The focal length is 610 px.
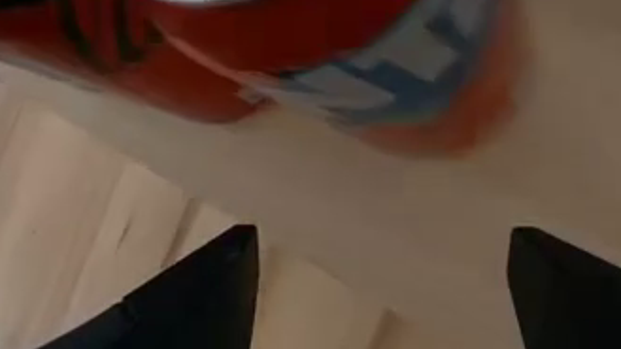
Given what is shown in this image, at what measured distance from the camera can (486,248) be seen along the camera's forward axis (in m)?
0.179

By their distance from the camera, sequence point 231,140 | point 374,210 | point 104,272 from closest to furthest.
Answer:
point 374,210, point 231,140, point 104,272

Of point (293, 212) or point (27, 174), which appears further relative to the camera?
point (27, 174)

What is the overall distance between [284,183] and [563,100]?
9.2 cm

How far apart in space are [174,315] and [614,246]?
0.136 metres

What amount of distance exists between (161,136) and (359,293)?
9.5cm

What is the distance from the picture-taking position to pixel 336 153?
201mm

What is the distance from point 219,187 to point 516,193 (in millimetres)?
101

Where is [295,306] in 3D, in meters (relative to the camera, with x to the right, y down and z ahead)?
(-0.008, 0.076, 0.355)

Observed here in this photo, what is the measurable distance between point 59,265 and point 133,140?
9.13 inches

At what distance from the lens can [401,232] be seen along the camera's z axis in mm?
190

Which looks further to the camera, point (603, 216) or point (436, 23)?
point (603, 216)

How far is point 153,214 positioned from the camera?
0.402 m

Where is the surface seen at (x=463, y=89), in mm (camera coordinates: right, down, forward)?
(33, -18, 130)

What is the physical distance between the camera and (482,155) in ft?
0.598

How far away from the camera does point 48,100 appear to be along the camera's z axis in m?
0.258

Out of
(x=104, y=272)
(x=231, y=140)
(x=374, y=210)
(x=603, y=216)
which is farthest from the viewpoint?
(x=104, y=272)

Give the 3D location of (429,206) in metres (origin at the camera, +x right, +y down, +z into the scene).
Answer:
(0.036, 0.010, 0.187)

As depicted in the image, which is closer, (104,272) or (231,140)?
(231,140)

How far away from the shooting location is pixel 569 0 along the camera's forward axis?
0.581 ft

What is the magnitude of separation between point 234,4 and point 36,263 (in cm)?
40.7

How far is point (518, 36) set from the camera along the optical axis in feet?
0.597

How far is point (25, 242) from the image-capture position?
44.5cm
